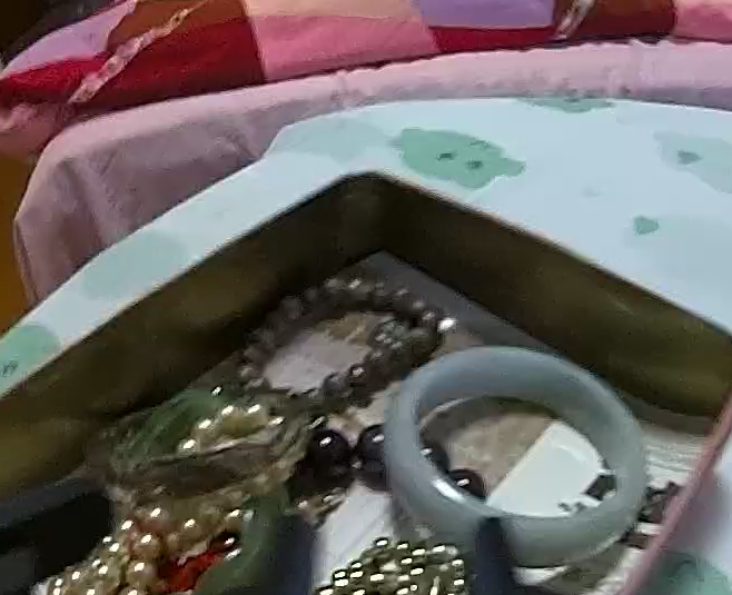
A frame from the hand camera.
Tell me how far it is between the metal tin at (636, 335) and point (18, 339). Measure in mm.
223 millimeters.

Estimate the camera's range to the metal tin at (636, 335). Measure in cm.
18.5 centimeters.

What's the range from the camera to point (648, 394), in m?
0.192 meters.

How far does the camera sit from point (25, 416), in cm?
16.8 centimeters.

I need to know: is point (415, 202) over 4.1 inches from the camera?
Yes.

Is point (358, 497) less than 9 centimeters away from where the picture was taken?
No.

